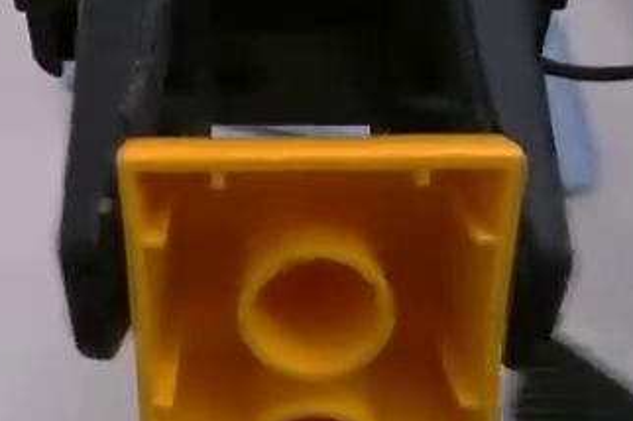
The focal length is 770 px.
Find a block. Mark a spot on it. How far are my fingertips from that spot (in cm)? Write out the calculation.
Where the fingertips would meet: pixel (241, 378), depth ~ 9.5 cm
Block: pixel (319, 280), depth ~ 7.2 cm
Forward = object depth - fingertip depth = 7.2 - 9.5 = -2.3 cm
Right of the fingertips ~ 0.7 cm
Down from the fingertips ~ -1.7 cm
Distance = sqrt(forward**2 + right**2 + down**2) = sqrt((-2.3)**2 + 0.7**2 + (-1.7)**2) = 2.9 cm
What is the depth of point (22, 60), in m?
0.583
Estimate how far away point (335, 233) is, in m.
0.065
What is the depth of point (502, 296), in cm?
6.2
